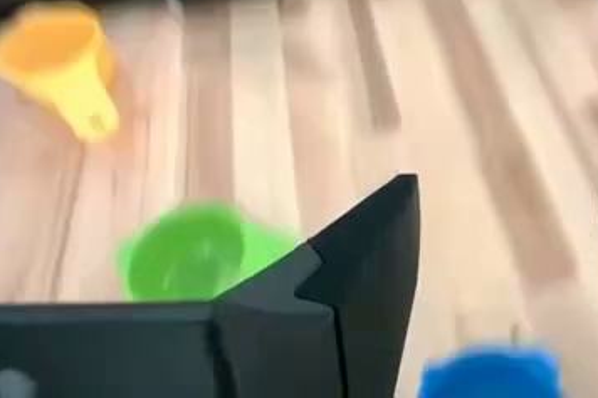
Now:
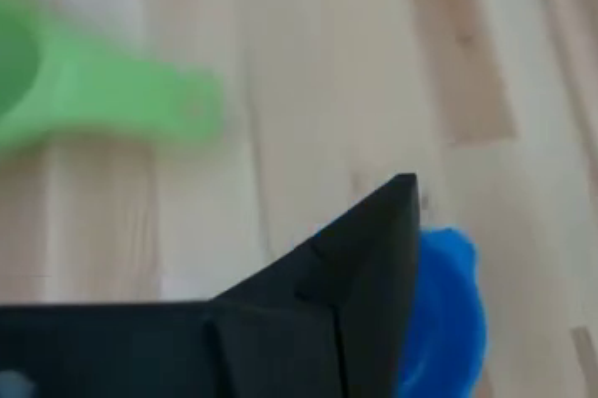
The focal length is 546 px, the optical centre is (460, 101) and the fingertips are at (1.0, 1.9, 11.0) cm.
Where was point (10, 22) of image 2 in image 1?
[221, 223]
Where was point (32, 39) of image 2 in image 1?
[237, 233]
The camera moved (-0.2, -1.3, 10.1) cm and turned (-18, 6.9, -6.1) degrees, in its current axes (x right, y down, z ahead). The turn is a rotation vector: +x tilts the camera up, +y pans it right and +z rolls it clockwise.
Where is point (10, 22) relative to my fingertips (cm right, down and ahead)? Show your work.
Match in image 1: (221, 223)
Lens distortion: small
Without the rotation = (221, 223) rotated by (18, -6.9, 6.1) degrees = (138, 21)
Disparity in x = 138 − 10 = 128 px
Pixels from centre = 138 − 460 = -322 px
Depth = (focal length × move right − pixels from centre × move ahead) / disparity = (546 × (-0.2) − (-322) × 10.1) / 128 = (-109.2 − (-3252.2)) / 128 = 3143 / 128 = 24.6 cm
Right of the camera ≈ -20.6 cm
Down from the camera ≈ -3.6 cm
Offset = (right, down, depth) − fingertips = (-20.6, -3.6, 24.6) − (1.0, 1.9, 11.0) = (-21.6, -5.5, 13.6) cm
Would closing now pinch that exact spot? no
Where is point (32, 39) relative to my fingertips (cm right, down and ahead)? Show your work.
Match in image 1: (237, 233)
Lens distortion: small
Without the rotation = (237, 233) rotated by (18, -6.9, 6.1) degrees = (157, 33)
Disparity in x = 157 − 32 = 125 px
Pixels from centre = 157 − 460 = -303 px
Depth = (focal length × move right − pixels from centre × move ahead) / disparity = (546 × (-0.2) − (-303) × 10.1) / 125 = (-109.2 − (-3060.3)) / 125 = 2951.1 / 125 = 23.6 cm
Right of the camera ≈ -18.8 cm
Down from the camera ≈ -2.7 cm
Offset = (right, down, depth) − fingertips = (-18.8, -2.7, 23.6) − (1.0, 1.9, 11.0) = (-19.8, -4.6, 12.6) cm
Would closing now pinch that exact spot? no
